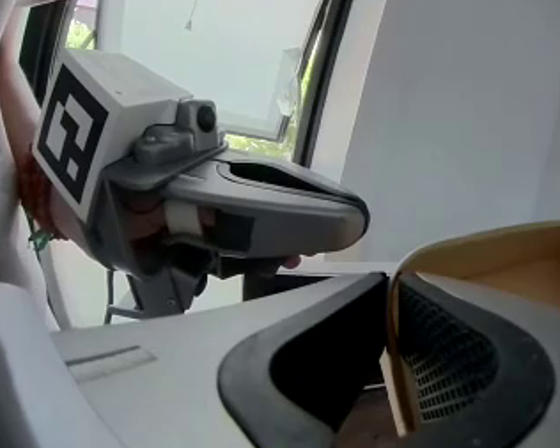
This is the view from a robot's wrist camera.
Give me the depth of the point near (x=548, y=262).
112 millimeters

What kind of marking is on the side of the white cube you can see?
A black and white square fiducial marker

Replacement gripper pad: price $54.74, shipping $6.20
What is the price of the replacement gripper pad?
$54.74

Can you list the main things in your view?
I can see a grey handheld device with a small camera and a white marker cube on it, part of someone's arm, a window, a pale wall, a curved tan object and dark gripper jaws.

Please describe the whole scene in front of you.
Indoors, beside a bright window and a plain pale wall, a person's arm is next to a grey handheld device that carries a cube and a small camera. In the foreground, a pair of dark-edged jaws is close to a curved tan object, with a mesh-like surface showing inside one of the jaws.

